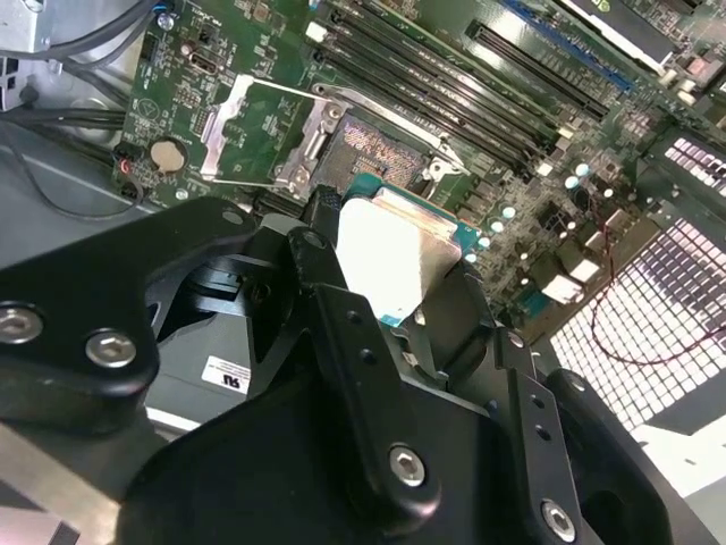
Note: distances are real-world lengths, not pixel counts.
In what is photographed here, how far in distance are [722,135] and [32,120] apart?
0.38 meters

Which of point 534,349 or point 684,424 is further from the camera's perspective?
point 534,349

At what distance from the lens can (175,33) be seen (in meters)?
0.24

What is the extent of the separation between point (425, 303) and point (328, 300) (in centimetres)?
7.5

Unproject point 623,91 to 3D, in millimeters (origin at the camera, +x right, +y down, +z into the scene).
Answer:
(148, -101, 251)

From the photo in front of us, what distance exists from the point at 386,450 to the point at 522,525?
2.3 cm

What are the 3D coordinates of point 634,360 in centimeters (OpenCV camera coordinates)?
(15.1, 5.0, 24.7)

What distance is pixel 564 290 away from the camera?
0.30 meters

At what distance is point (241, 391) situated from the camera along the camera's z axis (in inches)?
9.11

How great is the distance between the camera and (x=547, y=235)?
12.10 inches

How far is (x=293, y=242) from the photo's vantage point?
10.8 centimetres

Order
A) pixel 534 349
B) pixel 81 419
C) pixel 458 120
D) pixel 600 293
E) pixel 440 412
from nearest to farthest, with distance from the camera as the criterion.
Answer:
pixel 81 419 → pixel 440 412 → pixel 458 120 → pixel 600 293 → pixel 534 349

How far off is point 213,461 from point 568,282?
283 millimetres

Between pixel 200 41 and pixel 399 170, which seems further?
pixel 399 170

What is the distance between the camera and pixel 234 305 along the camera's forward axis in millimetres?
104

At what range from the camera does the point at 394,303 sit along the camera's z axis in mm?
160

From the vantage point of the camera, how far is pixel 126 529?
50 mm

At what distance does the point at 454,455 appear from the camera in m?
0.08

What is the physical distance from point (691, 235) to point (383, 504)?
0.27m

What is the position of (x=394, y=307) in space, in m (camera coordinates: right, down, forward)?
(0.012, 0.013, 0.161)

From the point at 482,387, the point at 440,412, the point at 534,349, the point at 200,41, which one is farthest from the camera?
the point at 534,349

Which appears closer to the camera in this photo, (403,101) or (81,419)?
(81,419)

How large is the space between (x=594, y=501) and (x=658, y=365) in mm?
176
